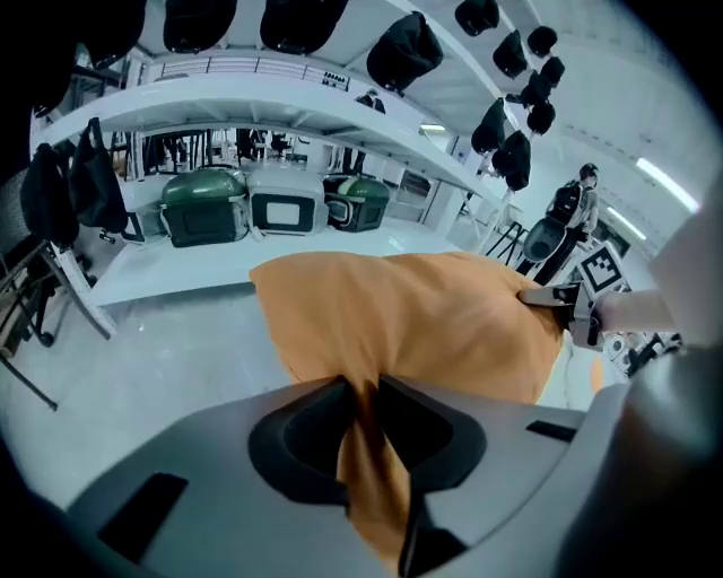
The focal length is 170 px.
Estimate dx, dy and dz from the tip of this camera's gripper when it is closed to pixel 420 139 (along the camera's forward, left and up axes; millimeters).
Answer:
(289, -160, 512)

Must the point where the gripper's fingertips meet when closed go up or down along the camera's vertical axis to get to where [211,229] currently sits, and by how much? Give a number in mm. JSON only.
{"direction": "up", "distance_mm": 257}

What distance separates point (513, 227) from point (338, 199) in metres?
2.33

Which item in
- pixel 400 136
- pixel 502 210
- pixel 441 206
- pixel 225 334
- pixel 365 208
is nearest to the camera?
pixel 400 136

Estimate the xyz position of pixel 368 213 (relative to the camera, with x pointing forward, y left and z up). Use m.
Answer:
(0.797, -0.020, 0.381)

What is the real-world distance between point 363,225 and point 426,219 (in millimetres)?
885

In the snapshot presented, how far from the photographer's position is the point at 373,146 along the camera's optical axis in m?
0.75

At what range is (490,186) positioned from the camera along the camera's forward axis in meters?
3.51

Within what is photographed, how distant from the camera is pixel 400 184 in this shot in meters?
3.01

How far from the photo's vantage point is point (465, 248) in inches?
86.14

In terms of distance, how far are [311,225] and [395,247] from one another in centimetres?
41.8

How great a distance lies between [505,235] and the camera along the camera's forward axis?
6.022ft

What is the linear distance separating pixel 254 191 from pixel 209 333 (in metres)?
0.49

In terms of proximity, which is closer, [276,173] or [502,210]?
[276,173]

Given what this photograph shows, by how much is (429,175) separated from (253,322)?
1.47 m

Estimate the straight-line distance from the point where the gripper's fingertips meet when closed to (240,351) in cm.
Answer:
49.6

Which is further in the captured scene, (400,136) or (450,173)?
(450,173)

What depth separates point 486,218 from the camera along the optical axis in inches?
141.16

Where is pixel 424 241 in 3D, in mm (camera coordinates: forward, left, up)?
(1063, -389, 330)

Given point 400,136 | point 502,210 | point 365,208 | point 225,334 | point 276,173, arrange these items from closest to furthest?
1. point 400,136
2. point 225,334
3. point 276,173
4. point 365,208
5. point 502,210

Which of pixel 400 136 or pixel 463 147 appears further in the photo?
pixel 463 147

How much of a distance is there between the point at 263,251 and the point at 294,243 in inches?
4.74

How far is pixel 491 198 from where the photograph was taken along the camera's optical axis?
2.440ft

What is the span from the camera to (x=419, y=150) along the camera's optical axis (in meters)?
0.42

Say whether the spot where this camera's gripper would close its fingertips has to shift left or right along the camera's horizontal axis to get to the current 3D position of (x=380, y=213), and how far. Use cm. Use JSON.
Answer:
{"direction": "right", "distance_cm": 7.6}

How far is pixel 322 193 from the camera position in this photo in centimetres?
59.1

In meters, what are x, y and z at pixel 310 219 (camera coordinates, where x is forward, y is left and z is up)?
(0.615, 0.212, 0.278)
